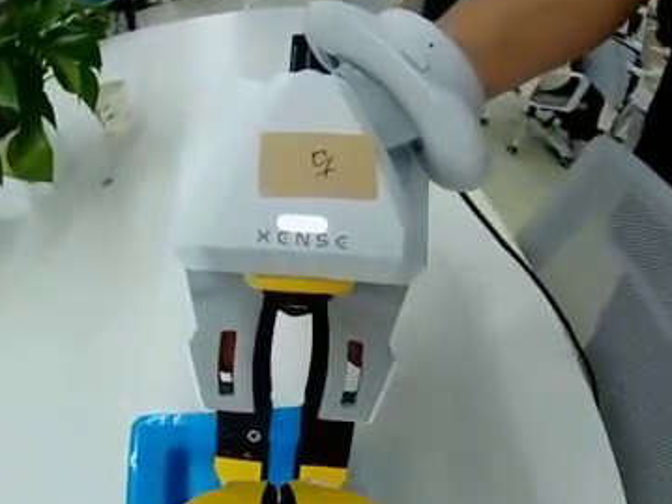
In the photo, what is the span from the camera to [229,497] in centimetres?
8.9

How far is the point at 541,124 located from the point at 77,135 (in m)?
2.32

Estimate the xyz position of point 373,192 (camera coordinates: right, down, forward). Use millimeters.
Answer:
(9, -14, 91)

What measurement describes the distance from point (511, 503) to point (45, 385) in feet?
1.29

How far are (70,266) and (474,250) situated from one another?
0.44m

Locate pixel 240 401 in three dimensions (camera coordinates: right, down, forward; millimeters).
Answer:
(-38, 61, 149)

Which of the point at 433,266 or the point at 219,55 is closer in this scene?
the point at 433,266

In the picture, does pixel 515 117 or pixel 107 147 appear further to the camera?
pixel 515 117

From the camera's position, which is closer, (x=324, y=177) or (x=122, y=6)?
(x=324, y=177)

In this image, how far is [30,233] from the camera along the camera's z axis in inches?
15.74

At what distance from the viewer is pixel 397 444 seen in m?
0.26

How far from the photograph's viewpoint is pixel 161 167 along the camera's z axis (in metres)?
0.49

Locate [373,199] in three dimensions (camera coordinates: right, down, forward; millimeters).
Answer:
(9, -12, 91)

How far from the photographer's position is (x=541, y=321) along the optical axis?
0.34 m

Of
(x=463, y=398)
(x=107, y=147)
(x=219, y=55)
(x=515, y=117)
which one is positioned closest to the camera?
(x=463, y=398)

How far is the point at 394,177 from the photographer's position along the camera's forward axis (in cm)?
9.4

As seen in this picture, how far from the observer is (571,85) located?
5.599ft

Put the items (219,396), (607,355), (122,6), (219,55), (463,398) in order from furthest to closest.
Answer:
(122,6) → (219,55) → (607,355) → (463,398) → (219,396)

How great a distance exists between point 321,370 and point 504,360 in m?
0.22

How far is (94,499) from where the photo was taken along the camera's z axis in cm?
20.2

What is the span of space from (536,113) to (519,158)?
0.37m

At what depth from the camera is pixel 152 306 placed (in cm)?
33.1

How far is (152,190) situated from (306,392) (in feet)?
1.29
